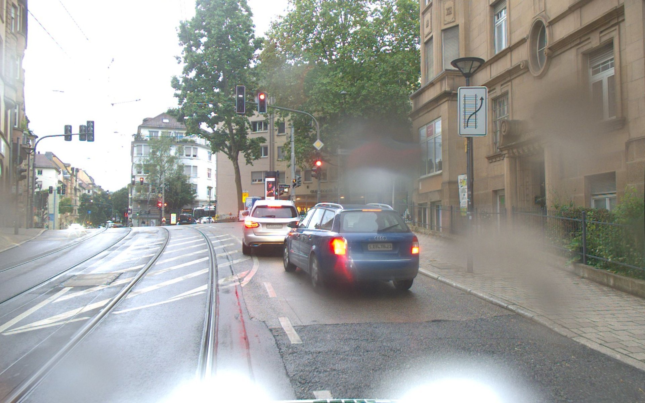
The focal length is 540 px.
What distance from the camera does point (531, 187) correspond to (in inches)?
679

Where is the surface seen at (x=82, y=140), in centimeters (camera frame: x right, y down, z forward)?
(-1590, -360, 3523)

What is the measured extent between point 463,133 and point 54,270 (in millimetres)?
9519

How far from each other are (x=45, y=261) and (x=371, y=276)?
10087 mm

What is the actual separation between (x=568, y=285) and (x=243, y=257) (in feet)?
26.7

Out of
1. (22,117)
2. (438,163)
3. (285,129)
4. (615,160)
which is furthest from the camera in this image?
(285,129)

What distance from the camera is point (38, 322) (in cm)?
694

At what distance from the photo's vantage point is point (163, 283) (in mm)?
9948

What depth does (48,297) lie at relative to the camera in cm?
854

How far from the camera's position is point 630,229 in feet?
31.2

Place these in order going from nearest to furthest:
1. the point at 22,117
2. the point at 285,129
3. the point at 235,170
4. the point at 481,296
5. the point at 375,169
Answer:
the point at 481,296 → the point at 22,117 → the point at 235,170 → the point at 375,169 → the point at 285,129

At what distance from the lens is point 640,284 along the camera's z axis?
8.71m

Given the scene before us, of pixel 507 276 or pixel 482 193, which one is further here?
pixel 482 193

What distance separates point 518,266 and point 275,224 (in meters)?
6.17

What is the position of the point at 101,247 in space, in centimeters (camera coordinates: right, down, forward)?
(-768, 159, 1845)

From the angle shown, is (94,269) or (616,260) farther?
(94,269)

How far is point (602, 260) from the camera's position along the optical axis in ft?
34.2

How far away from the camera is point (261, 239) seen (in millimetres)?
14402

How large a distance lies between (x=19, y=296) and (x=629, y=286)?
10109 millimetres

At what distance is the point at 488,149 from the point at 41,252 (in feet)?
51.5

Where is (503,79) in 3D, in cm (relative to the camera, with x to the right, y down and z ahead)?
(607, -392, 1871)

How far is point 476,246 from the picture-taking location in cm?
1698

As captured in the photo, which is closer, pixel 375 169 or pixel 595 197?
pixel 595 197
